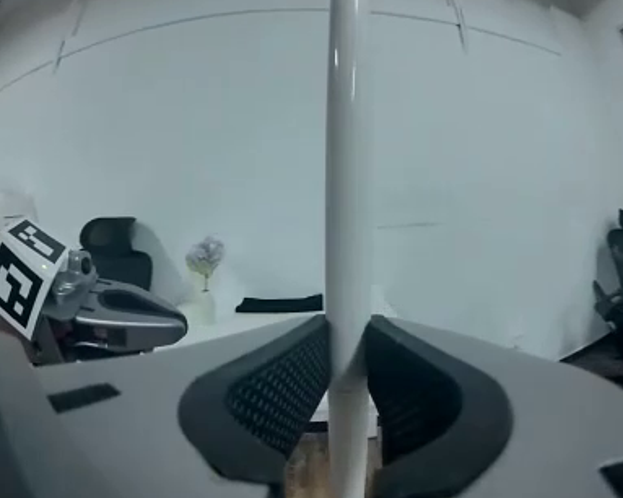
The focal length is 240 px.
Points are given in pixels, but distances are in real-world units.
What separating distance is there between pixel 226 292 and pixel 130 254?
43.9cm

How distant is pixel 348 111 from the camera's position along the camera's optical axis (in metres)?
0.088

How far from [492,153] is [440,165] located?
29.7 centimetres

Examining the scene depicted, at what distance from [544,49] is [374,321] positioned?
189.0cm

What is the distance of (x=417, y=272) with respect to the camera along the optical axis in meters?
1.024

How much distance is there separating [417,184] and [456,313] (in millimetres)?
641

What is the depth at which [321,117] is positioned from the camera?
0.938 m

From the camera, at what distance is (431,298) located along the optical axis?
3.419 feet

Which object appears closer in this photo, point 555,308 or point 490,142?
point 490,142

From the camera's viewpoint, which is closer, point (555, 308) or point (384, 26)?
point (384, 26)

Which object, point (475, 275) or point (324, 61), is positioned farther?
point (475, 275)

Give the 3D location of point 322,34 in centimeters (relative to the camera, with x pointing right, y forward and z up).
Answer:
(1.7, 86.6, 96.0)

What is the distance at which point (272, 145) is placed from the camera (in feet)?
3.183

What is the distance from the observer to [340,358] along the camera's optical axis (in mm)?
111

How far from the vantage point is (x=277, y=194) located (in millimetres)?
1003

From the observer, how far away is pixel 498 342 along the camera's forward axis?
1.073 meters

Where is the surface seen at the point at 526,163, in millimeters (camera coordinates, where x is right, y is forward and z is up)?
(1069, 900, 393)

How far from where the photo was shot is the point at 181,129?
0.976 meters

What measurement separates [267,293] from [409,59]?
1240 millimetres

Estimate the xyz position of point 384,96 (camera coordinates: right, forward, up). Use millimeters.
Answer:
(305, 903, 656)

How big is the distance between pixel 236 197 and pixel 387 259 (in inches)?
27.09
